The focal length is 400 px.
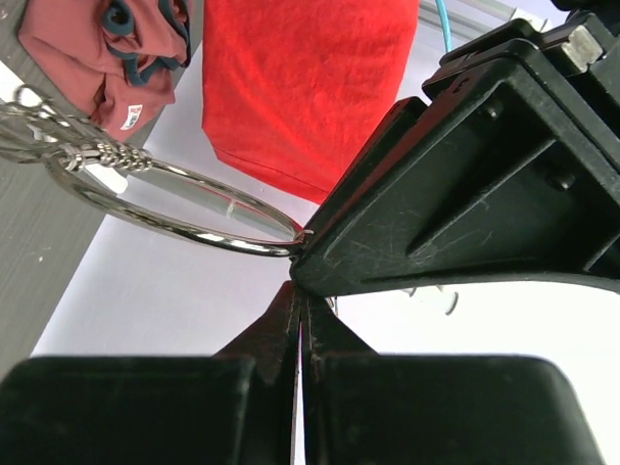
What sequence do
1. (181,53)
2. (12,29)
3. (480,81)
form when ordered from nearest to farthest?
(480,81), (12,29), (181,53)

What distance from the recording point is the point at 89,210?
0.660m

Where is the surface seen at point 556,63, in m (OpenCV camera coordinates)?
(0.060, -0.041, 0.099)

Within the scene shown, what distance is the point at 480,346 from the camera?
745 millimetres

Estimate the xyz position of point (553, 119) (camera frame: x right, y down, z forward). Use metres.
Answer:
(0.061, -0.028, 0.100)

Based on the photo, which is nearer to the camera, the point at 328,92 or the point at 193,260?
the point at 328,92

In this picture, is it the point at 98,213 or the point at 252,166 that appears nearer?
the point at 252,166

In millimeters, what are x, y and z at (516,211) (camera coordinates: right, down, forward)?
(62, -6, 121)

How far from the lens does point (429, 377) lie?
0.033 meters

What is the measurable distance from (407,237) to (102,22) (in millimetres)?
505

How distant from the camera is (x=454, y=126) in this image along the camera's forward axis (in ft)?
0.343

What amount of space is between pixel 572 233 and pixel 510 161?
0.117 feet

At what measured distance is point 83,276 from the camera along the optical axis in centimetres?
71.1

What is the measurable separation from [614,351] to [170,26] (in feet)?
3.140

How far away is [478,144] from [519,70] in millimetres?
22

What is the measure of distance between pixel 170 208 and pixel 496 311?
64.8cm

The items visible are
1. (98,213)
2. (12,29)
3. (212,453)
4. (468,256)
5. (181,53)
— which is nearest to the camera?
(212,453)

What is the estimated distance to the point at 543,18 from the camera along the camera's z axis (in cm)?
67.5

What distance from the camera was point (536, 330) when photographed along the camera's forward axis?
0.761 meters

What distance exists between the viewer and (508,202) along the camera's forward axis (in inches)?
4.70

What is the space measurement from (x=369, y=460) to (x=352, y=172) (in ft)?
0.412

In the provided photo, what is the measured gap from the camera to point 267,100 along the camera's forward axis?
54.2 centimetres

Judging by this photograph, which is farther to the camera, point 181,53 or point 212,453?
point 181,53
